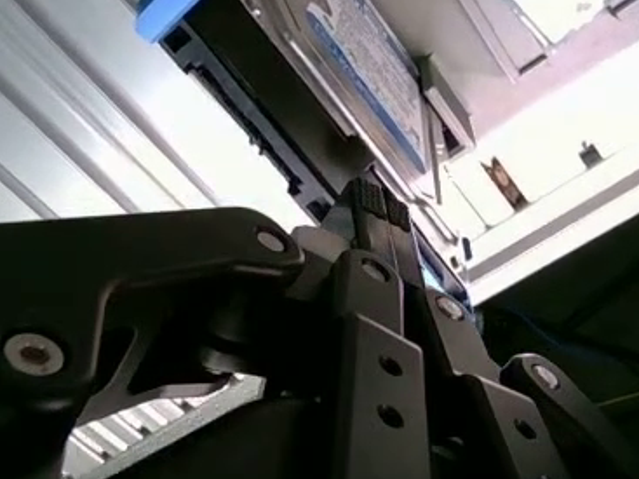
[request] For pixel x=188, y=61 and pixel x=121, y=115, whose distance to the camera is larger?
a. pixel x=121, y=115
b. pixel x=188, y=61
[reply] a.
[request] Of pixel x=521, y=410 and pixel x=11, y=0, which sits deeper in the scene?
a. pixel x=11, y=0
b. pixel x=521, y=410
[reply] a.
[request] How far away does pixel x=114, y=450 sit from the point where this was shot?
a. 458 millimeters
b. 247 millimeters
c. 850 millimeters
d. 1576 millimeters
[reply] a.
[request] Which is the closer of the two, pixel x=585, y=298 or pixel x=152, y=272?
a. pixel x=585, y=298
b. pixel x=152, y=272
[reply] b.
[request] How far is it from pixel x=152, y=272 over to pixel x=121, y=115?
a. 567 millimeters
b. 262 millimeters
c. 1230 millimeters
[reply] b.
